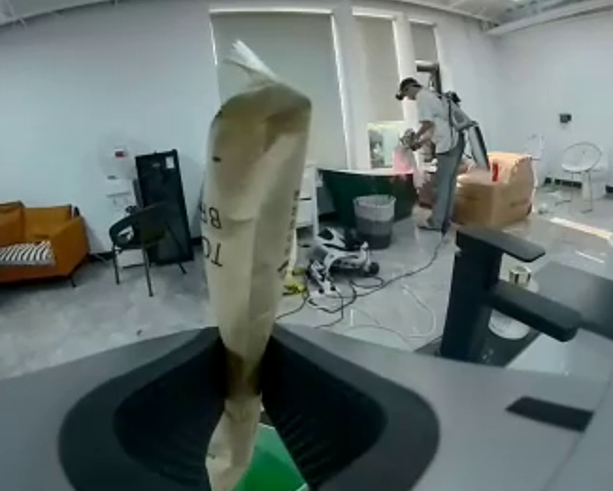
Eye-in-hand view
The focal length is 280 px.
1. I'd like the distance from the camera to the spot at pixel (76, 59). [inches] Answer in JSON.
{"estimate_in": 67.2}
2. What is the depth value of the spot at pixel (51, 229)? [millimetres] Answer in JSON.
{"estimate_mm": 1976}
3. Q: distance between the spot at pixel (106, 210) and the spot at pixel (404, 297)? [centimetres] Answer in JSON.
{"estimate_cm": 268.7}
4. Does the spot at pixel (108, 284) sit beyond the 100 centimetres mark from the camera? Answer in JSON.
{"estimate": true}
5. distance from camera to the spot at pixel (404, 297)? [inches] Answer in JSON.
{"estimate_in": 75.5}
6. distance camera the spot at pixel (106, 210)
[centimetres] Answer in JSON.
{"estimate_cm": 232.7}
